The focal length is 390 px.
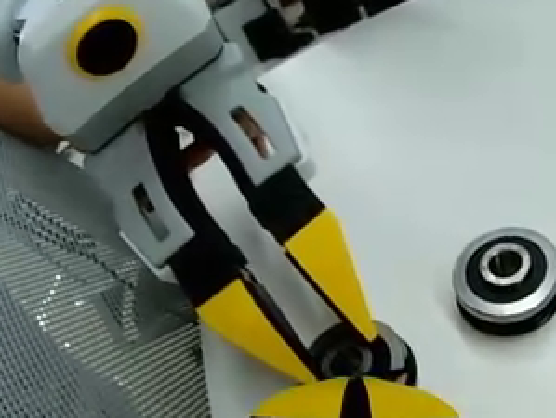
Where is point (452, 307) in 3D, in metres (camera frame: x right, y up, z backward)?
(0.070, -0.042, -0.147)

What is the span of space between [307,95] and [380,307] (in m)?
0.280

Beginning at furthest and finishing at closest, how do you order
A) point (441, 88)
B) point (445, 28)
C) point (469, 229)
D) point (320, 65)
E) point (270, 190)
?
point (320, 65) → point (445, 28) → point (441, 88) → point (469, 229) → point (270, 190)

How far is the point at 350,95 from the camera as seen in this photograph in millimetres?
343

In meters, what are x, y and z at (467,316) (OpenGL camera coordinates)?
(0.069, -0.042, -0.131)

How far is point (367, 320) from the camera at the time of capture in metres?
0.131

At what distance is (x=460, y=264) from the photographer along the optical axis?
0.139 meters

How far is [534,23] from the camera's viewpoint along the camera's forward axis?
0.287 meters

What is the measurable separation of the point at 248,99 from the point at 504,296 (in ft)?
0.402

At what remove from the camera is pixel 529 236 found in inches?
5.03

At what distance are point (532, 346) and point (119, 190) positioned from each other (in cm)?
17.2

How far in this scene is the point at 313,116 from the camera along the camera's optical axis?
13.75 inches

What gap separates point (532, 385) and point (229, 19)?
3251 mm

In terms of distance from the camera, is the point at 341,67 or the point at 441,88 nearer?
the point at 441,88

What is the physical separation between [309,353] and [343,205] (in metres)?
0.112

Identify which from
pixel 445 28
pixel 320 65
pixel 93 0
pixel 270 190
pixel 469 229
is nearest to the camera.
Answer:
pixel 93 0

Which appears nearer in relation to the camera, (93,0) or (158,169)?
(93,0)

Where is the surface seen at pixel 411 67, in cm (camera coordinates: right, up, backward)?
(12.1, 13.1, -33.1)

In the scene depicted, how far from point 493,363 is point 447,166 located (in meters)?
0.124

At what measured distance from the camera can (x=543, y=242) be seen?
4.80 inches

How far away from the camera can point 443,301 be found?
0.151 m

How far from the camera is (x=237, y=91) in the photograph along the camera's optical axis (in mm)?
154

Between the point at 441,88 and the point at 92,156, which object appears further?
the point at 441,88
